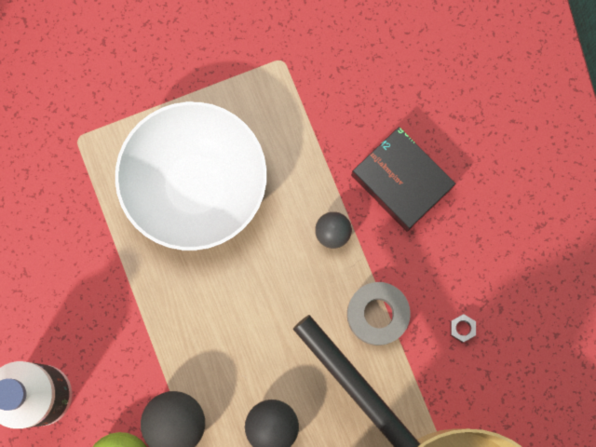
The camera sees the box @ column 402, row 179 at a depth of 117.7 centimetres.
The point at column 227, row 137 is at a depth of 119.1 centimetres.
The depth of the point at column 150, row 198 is 119.0 centimetres.
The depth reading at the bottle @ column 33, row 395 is 105.1 centimetres.
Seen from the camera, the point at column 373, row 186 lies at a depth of 117.6 centimetres.
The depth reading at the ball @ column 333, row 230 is 115.6 centimetres.
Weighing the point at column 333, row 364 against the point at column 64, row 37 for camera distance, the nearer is the point at column 333, row 364.
